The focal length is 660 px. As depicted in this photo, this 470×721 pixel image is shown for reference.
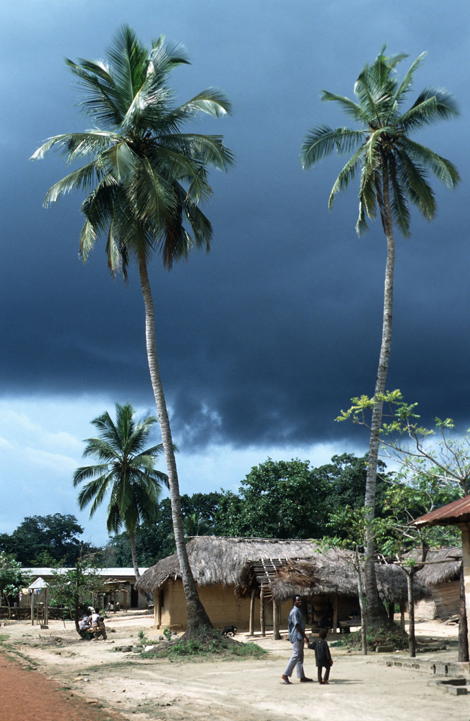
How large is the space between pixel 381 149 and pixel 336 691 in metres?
15.2

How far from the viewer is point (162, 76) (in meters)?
18.4

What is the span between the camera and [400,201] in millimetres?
20891

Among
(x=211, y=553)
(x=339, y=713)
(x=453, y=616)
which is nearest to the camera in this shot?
(x=339, y=713)

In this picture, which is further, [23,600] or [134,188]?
[23,600]

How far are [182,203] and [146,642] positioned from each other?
1351 cm

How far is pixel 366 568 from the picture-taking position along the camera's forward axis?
18.9 metres

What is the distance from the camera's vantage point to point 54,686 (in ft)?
39.4

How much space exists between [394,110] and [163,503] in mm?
48868

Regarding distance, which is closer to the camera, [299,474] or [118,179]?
[118,179]

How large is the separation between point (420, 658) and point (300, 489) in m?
20.5

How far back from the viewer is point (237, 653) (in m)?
16.7

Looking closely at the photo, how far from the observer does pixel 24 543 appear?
6431 cm

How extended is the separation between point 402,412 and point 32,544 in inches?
2285

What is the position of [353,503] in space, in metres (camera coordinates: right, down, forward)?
(8.09, 9.78, 45.25)

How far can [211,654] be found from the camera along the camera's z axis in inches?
647

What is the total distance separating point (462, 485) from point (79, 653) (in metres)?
11.8

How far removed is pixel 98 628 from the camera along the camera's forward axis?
23.0m

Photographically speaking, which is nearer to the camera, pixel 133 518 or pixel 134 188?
pixel 134 188

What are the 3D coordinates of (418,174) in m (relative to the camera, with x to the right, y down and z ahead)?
(5.58, -5.63, 20.12)

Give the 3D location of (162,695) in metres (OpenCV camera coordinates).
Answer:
(-1.19, 5.47, 10.83)

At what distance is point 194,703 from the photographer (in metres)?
10.0

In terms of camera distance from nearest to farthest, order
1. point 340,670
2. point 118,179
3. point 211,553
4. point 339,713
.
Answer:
point 339,713 → point 340,670 → point 118,179 → point 211,553
